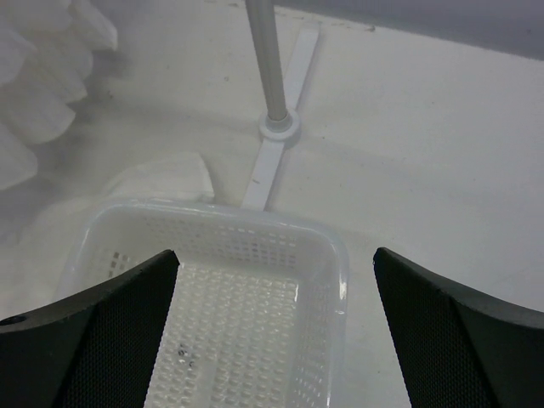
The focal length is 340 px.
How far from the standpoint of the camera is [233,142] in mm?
467

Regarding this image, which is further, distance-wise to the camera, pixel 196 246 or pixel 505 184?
pixel 505 184

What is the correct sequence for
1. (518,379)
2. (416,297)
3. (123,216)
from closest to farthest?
(518,379)
(416,297)
(123,216)

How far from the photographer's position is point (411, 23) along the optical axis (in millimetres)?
522

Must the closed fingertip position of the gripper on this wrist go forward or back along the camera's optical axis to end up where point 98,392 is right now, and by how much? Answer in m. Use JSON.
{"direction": "back", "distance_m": 0.062}

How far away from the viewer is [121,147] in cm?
47.6

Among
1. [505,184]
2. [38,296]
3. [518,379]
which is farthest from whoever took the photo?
[505,184]

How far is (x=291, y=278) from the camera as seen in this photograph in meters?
0.395

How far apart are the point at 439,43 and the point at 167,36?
42.6cm

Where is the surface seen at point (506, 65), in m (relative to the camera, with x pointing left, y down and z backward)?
(-0.331, -0.209, -0.480)

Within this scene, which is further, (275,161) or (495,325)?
(275,161)

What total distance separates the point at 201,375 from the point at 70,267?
7.10 inches

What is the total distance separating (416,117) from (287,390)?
384mm

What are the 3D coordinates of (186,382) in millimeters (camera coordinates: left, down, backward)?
(103, 192, -368)

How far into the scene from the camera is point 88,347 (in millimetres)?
84

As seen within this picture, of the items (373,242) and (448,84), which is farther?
(448,84)

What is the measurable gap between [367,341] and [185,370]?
0.207m

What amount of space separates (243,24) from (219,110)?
6.56 inches

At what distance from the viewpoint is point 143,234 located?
0.369 meters

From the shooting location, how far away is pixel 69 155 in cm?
47.8

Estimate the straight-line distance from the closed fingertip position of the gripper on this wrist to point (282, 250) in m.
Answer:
0.205

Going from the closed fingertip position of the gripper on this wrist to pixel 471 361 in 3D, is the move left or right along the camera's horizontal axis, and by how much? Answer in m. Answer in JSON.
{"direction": "right", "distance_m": 0.045}

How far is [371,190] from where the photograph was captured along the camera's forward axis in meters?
0.432

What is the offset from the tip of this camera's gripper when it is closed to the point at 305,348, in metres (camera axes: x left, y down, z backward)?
(-0.029, 0.126, -0.195)

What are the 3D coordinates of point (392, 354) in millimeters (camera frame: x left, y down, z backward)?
(-126, 161, -368)

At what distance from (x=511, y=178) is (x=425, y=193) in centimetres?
11.3

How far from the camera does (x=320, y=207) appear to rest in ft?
1.407
